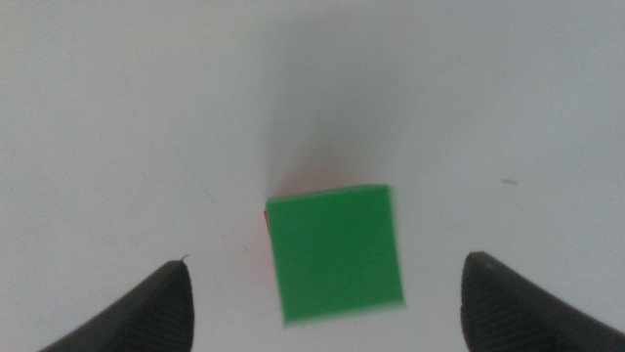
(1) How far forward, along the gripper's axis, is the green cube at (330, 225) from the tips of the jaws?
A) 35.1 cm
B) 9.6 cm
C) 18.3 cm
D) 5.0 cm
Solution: D
